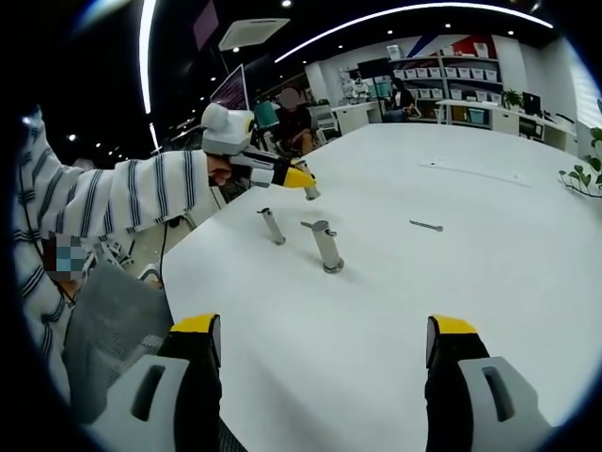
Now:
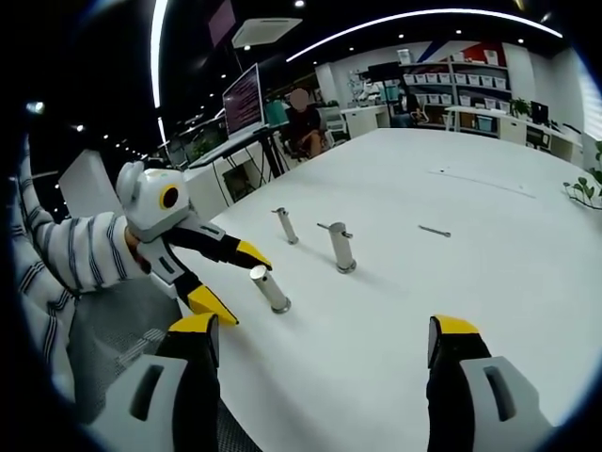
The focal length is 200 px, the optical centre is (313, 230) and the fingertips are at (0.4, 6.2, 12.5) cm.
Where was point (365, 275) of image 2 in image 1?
[353, 274]
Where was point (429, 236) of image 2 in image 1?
[420, 231]
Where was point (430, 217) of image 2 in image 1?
[421, 212]
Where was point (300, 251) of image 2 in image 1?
[286, 252]
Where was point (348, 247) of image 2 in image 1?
[333, 245]
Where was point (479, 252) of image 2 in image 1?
[473, 246]
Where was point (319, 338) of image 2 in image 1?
[307, 340]
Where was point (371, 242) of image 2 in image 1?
[359, 239]
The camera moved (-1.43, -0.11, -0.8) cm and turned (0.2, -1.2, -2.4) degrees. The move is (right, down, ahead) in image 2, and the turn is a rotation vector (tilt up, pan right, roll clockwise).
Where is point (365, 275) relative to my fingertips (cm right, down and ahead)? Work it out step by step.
Match in image 1: (353, 274)
Lens distortion: small
Without the rotation = (353, 274) rotated by (-0.2, 1.2, 2.4) degrees = (356, 277)
Disparity in x = 356 - 365 = -9 px, too small to triangulate
Depth by eye ~ 23.6 cm
Right of the camera ~ 6.4 cm
Down from the camera ~ 5.5 cm
From the fingertips = (right, down, depth) - fingertips = (6.4, 5.5, 23.6) - (0.4, 6.2, 12.5) = (6.0, -0.7, 11.1) cm
Would the fingertips close on that exact spot? no
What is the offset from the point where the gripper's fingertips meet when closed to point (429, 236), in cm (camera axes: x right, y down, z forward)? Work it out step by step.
Match in image 1: (420, 231)
Lens distortion: too large to triangulate
Depth by eye ~ 25.4 cm
Right of the camera ~ 16.8 cm
Down from the camera ~ 0.8 cm
From the fingertips = (right, down, depth) - fingertips = (16.8, 0.8, 25.4) - (0.4, 6.2, 12.5) = (16.4, -5.4, 12.9) cm
Would the fingertips close on that exact spot? no
